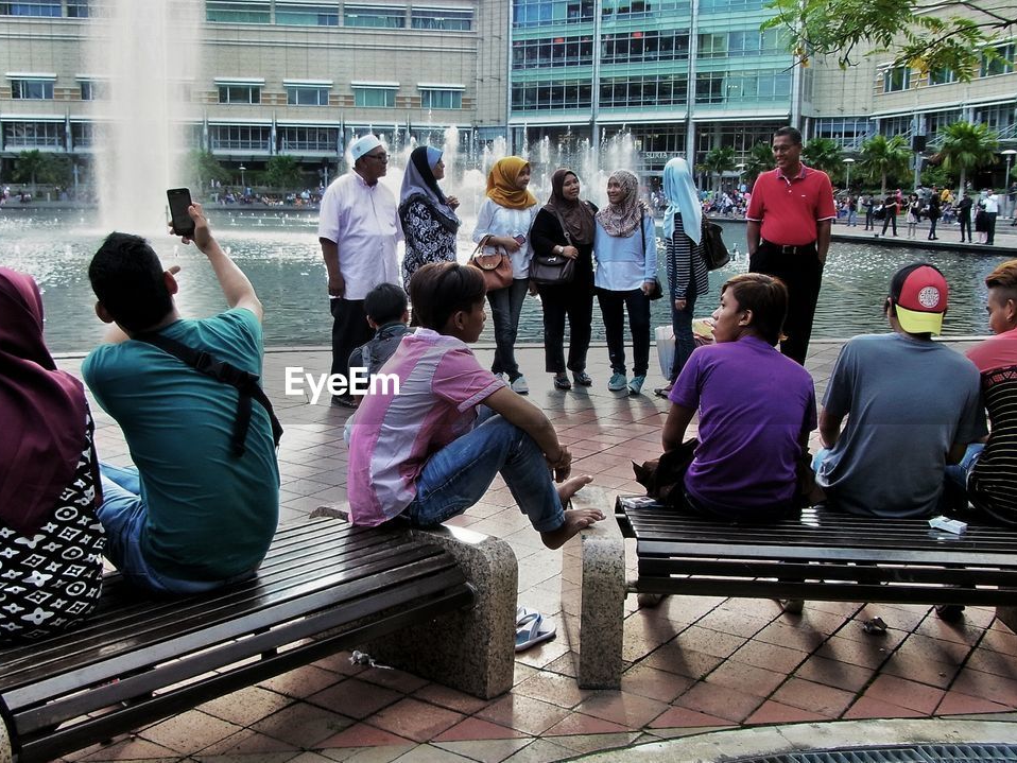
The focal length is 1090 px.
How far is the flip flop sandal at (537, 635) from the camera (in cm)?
408.2
